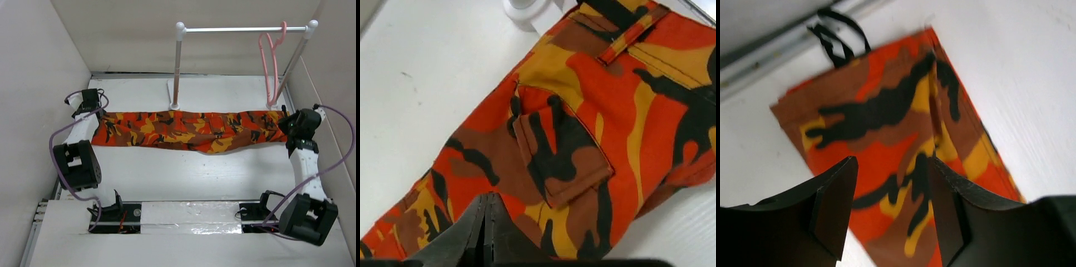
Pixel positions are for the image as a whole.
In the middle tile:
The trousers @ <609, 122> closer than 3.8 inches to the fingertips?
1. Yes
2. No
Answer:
2
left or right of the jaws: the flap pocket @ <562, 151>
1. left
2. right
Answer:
2
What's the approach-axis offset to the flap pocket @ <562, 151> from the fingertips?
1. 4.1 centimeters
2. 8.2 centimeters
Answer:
2
